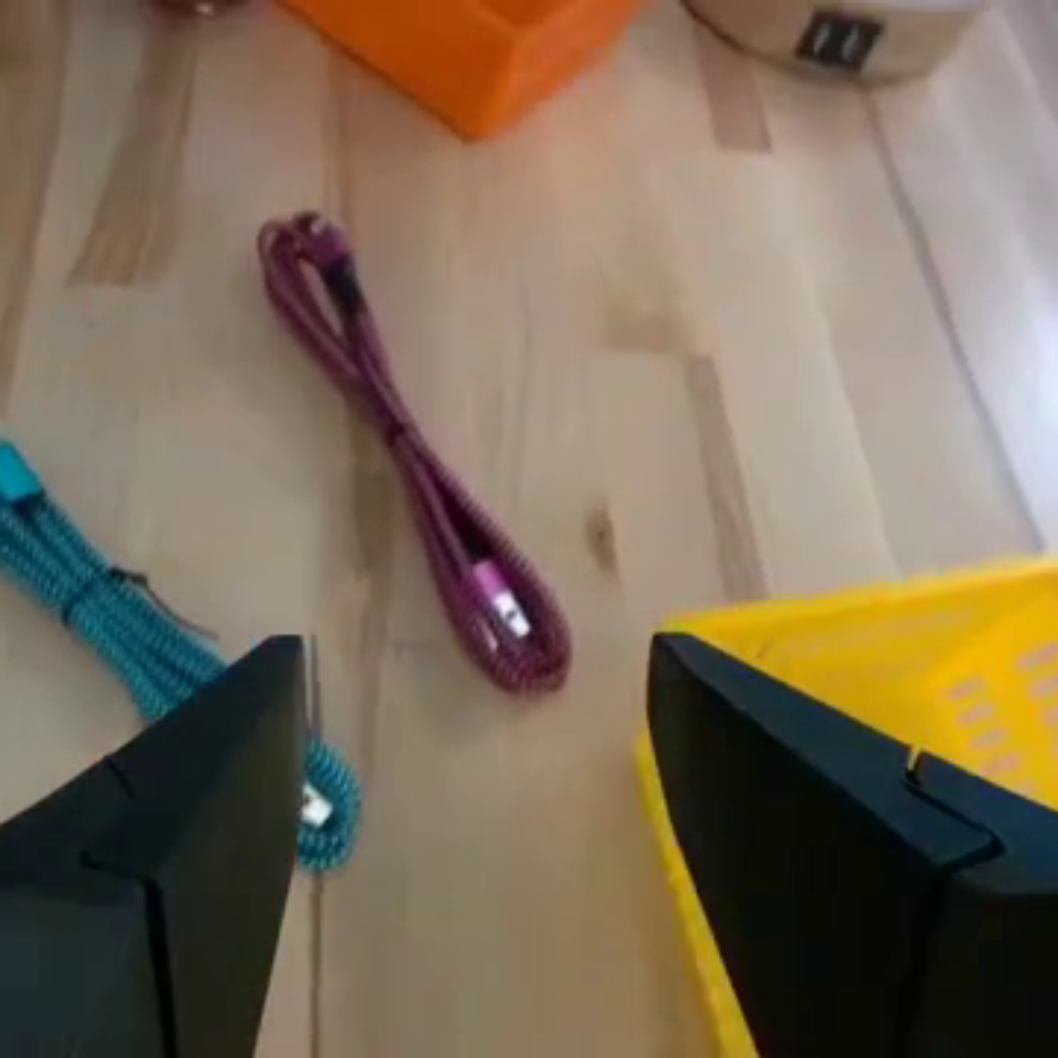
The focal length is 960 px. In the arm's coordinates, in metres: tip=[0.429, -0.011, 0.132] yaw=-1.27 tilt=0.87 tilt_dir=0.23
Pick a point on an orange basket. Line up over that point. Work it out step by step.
Orange basket: at (477, 57)
Spot straight below the gripper: (405, 886)
Error right in the picture ≈ 0.019 m
Error up in the picture ≈ 0.257 m
Picture right, in the arm's axes = (cos(yaw), sin(yaw)) = (cos(-1.27), sin(-1.27)) = (0.296, -0.955)
Picture up, in the arm's axes = (-sin(yaw), cos(yaw)) = (0.955, 0.296)
Move = error right × picture right + error up × picture up = 0.019 × (0.296, -0.955) + 0.257 × (0.955, 0.296) = (0.251, 0.058) m
New position = tip + move = (0.429, -0.011) + (0.251, 0.058) = (0.680, 0.047) m
Distance to move = √(0.251² + 0.058²) = 0.258 m
Lined up to begin with (within 0.02 m)? 0.258 ≥ 0.02, so no
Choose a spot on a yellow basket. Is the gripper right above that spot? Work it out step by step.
Yellow basket: at (974, 659)
Spot straight below the gripper: (405, 886)
Error right in the picture ≈ 0.147 m
Error up in the picture ≈ 0.055 m
Picture right, in the arm's axes = (cos(yaw), sin(yaw)) = (cos(-1.27), sin(-1.27)) = (0.296, -0.955)
Picture up, in the arm's axes = (-sin(yaw), cos(yaw)) = (0.955, 0.296)
Move = error right × picture right + error up × picture up = 0.147 × (0.296, -0.955) + 0.055 × (0.955, 0.296) = (0.096, -0.124) m
New position = tip + move = (0.429, -0.011) + (0.096, -0.124) = (0.525, -0.135) m
Distance to move = √(0.096² + (-0.124)²) = 0.157 m
Lined up (within 0.02 m)? 0.157 ≥ 0.02, so no
